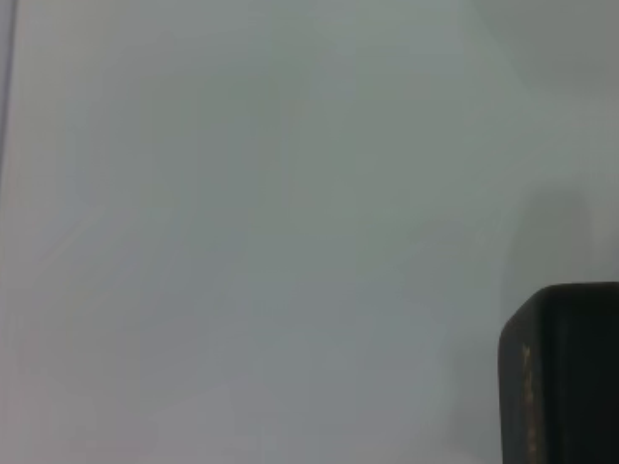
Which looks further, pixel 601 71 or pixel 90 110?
pixel 90 110

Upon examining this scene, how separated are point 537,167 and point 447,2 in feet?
0.221

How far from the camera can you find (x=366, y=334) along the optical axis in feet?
1.042

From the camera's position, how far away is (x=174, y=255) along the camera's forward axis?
0.367 meters

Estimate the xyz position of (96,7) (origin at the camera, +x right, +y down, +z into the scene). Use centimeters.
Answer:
(-8.6, -9.1, 41.7)

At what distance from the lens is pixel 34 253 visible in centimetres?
40.3

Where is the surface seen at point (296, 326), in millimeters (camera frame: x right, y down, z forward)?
(-4, 30, 333)

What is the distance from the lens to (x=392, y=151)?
0.329 meters

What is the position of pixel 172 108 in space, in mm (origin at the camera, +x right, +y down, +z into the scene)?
(-51, -46, 384)

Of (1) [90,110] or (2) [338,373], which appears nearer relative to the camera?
(2) [338,373]

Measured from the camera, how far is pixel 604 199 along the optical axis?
28.6cm

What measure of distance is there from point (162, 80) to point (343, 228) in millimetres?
105

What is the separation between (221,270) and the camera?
13.96 inches

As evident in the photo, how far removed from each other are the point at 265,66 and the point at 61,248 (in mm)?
107

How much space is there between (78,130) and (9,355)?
0.090m

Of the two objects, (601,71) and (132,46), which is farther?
(132,46)

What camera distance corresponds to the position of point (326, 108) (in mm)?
347

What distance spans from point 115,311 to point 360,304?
0.333 ft

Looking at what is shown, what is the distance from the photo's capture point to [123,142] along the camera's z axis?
1.288ft

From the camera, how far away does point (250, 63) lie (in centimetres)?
36.9

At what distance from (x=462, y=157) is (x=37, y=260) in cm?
17.8
